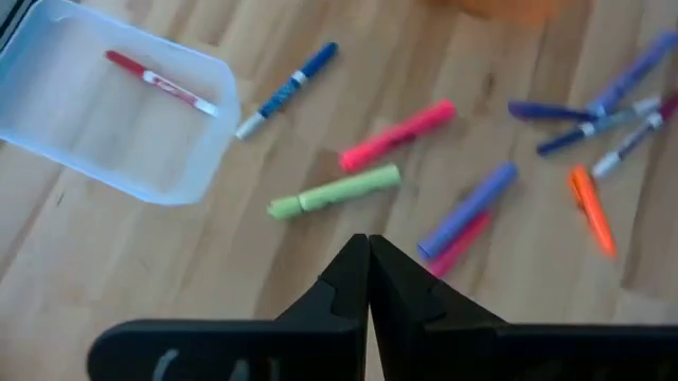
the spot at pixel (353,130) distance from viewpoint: 33.6 centimetres
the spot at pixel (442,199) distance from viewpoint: 32.3 centimetres
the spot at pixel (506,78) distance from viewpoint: 34.6 centimetres
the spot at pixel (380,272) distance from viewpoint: 8.3 centimetres
